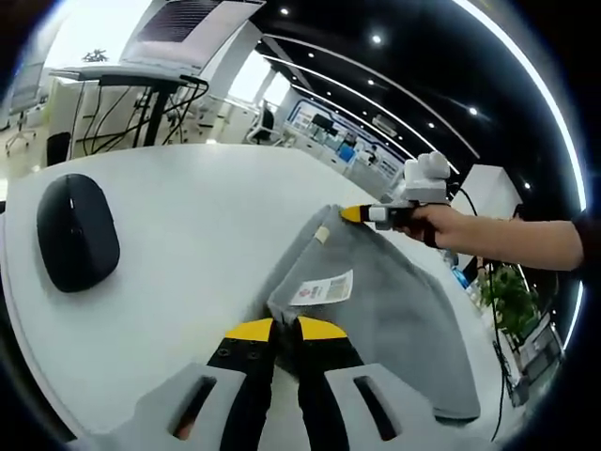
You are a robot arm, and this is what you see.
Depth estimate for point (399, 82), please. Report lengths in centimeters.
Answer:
Estimated at 264.4 cm.
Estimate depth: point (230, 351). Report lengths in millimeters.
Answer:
Around 71 mm.
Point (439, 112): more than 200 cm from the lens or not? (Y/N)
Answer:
Y
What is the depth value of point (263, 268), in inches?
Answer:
6.8 in or so.
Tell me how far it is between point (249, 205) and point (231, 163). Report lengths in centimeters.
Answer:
Somewhere around 14.3 cm.
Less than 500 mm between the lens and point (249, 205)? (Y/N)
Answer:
Y
